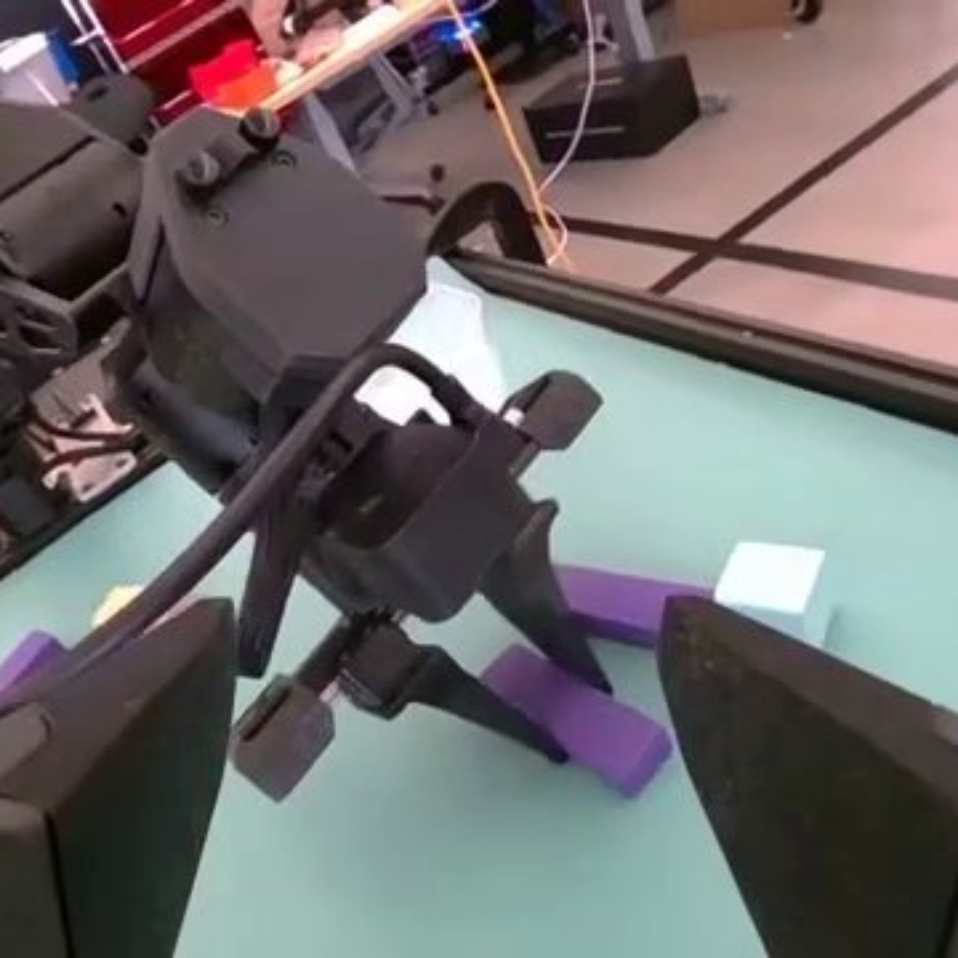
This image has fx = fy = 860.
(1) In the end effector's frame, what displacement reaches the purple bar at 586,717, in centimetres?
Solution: right 7.1 cm, down 13.2 cm, forward 16.5 cm
